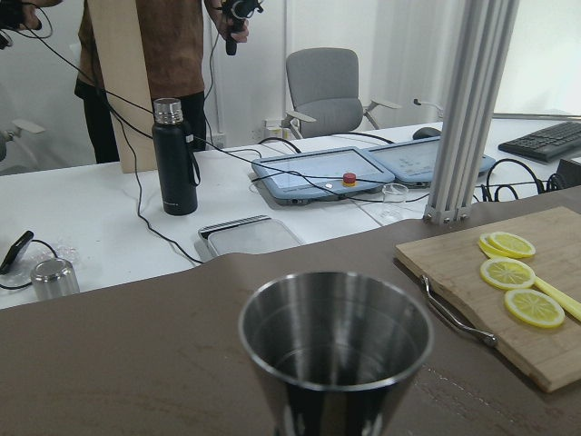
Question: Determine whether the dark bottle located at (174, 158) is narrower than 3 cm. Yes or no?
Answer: No

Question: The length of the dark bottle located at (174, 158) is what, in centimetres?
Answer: 23.0 cm

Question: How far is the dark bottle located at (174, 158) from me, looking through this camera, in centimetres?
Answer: 80.8 cm

